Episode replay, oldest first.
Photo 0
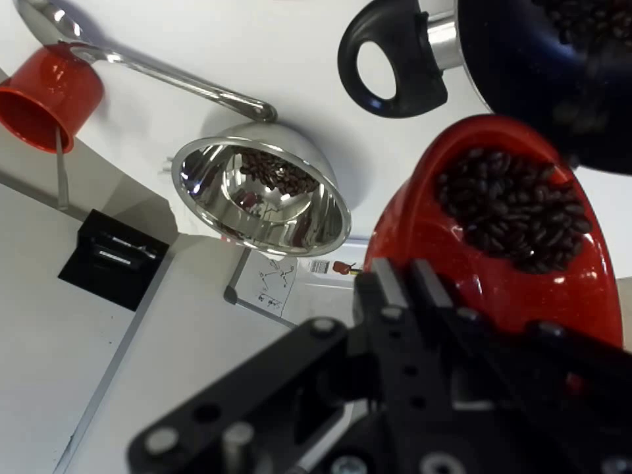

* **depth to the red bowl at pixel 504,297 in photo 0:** 0.217 metres
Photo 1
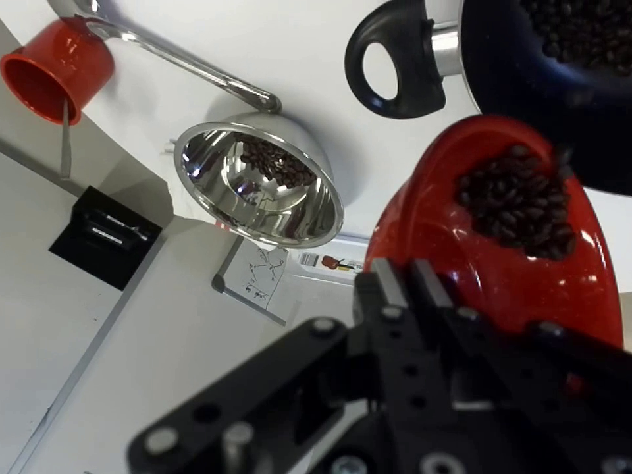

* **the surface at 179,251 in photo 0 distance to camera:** 1.320 metres
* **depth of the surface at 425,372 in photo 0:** 0.099 metres
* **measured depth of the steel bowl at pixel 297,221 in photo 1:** 0.576 metres
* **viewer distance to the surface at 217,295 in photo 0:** 1.330 metres
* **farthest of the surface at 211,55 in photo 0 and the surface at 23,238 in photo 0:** the surface at 23,238 in photo 0
